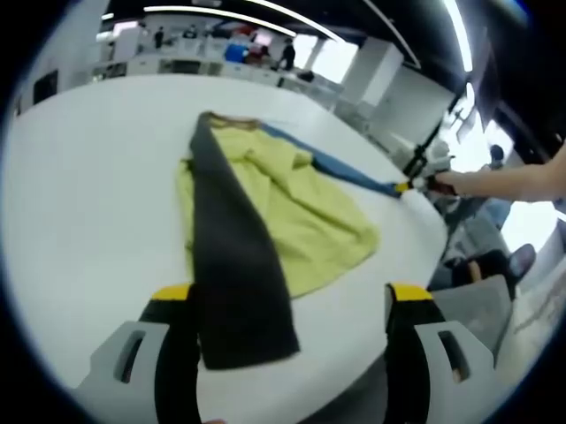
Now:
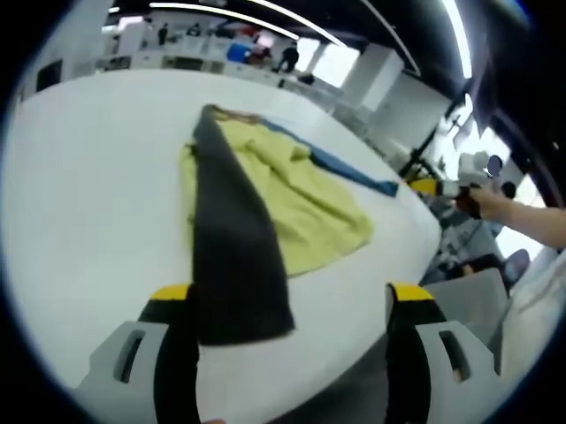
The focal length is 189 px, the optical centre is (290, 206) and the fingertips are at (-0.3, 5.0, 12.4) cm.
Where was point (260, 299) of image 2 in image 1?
[264, 324]
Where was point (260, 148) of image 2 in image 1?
[260, 159]
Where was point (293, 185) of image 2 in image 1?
[295, 198]
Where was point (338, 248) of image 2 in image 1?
[343, 263]
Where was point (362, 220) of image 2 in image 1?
[367, 230]
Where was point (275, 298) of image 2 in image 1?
[278, 321]
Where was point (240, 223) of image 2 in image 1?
[239, 248]
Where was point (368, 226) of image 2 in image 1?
[373, 236]
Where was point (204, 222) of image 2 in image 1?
[203, 245]
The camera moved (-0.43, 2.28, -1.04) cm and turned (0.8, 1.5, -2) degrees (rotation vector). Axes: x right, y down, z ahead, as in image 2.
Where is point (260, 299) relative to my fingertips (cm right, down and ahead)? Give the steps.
Same point in image 1: (264, 324)
Lens distortion: too large to triangulate
Depth ≈ 14.9 cm
Right of the camera ≈ -2.6 cm
Down from the camera ≈ 8.2 cm
Offset = (right, down, depth) − fingertips = (-2.6, 8.2, 14.9) − (-0.3, 5.0, 12.4) = (-2.3, 3.2, 2.5) cm
Between the fingers? no
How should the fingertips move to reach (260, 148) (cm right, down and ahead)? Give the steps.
Same point in image 1: (260, 159)
Lens distortion: too large to triangulate
Depth ≈ 30.9 cm
Right of the camera ≈ -5.1 cm
Down from the camera ≈ -9.9 cm
Offset = (right, down, depth) − fingertips = (-5.1, -9.9, 30.9) − (-0.3, 5.0, 12.4) = (-4.8, -14.9, 18.5) cm
Between the fingers? no
